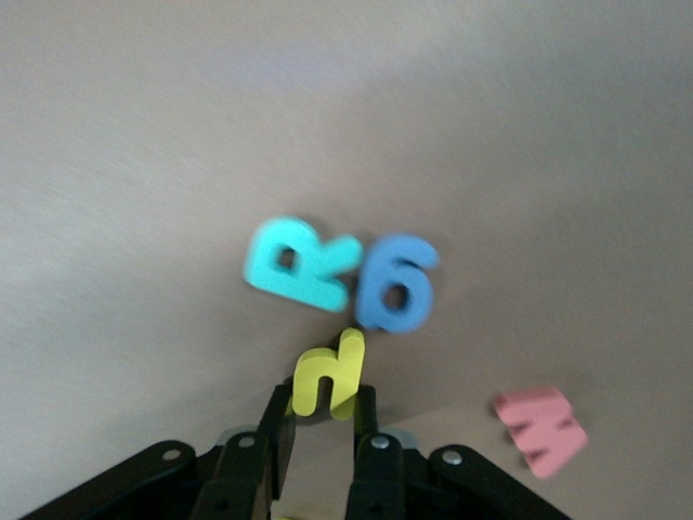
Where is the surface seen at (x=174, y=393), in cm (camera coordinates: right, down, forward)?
(-6.7, 4.9, 16.0)

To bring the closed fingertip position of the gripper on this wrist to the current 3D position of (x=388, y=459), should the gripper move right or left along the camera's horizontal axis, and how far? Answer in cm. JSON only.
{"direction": "right", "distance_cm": 2.0}

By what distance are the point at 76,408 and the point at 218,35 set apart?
147 millimetres

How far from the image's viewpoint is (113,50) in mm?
128

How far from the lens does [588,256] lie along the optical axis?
14.3cm

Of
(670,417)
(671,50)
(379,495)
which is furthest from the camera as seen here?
(670,417)

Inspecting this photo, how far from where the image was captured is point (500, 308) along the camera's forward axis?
14.8cm

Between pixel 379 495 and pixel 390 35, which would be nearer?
pixel 379 495

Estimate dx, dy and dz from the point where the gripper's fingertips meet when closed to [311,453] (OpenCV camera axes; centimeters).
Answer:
(-0.5, 1.3, 0.1)

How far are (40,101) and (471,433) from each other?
19.0 centimetres

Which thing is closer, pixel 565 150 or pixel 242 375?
pixel 565 150

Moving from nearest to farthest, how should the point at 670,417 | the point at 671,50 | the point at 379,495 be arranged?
the point at 379,495
the point at 671,50
the point at 670,417

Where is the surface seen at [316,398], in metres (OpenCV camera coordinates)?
(-0.012, 0.047, 0.147)

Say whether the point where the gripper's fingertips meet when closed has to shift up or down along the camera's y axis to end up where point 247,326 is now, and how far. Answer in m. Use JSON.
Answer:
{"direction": "up", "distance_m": 0.040}

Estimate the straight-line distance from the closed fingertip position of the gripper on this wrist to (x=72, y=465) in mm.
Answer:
105

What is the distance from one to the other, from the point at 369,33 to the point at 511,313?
0.342 ft

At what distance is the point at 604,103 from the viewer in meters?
0.131

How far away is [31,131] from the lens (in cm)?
13.5

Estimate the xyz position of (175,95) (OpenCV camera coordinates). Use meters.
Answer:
(-0.055, -0.053, 0.132)

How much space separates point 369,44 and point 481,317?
3.85 inches

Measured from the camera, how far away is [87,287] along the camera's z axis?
14.9 cm

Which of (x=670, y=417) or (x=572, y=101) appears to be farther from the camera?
(x=670, y=417)

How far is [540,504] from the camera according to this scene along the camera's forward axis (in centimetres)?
9.3

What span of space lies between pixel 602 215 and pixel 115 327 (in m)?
0.176

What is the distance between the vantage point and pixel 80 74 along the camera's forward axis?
130 mm

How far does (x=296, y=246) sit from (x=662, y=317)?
13.2cm

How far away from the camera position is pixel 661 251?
14.2 centimetres
